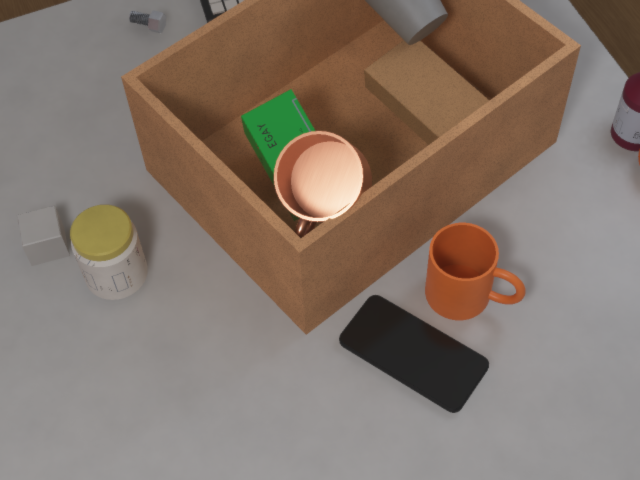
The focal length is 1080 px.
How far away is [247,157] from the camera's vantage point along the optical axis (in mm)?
1310

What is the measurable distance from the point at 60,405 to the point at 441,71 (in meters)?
0.569

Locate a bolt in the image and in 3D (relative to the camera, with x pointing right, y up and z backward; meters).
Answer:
[149,20], at (-0.223, 0.288, -1.412)

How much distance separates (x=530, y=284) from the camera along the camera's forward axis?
1.207 meters

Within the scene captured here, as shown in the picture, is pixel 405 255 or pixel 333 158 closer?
pixel 333 158

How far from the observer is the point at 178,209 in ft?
4.182

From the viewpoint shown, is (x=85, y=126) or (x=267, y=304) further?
(x=85, y=126)

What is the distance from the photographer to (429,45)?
1.392 m

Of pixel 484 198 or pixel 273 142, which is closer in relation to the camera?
pixel 273 142

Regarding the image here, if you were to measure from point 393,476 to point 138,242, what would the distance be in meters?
0.369

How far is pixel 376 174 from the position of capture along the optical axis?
1291mm

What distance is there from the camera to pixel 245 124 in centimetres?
116.5

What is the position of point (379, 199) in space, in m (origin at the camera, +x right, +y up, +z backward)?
(0.060, 0.041, -1.080)

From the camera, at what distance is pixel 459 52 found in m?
1.346

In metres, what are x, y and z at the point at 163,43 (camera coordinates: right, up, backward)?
(-0.206, 0.259, -1.419)

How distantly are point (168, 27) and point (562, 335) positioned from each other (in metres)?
0.660

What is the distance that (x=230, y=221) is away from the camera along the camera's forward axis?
115.6 cm

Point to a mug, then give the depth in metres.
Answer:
(465, 260), 1.208 metres

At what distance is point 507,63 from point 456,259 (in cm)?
25.1
